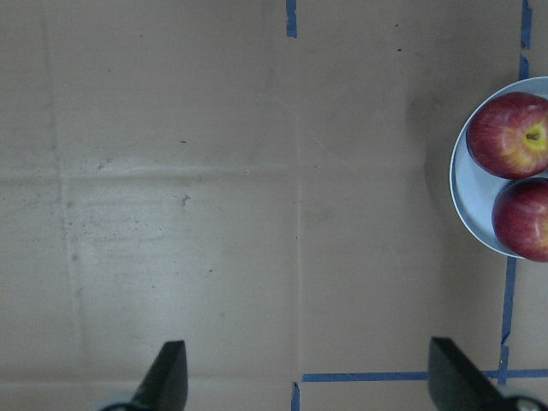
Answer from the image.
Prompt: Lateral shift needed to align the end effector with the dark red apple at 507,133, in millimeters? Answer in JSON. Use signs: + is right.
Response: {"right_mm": 185}

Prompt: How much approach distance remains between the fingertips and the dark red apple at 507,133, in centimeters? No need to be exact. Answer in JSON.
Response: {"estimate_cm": 19}

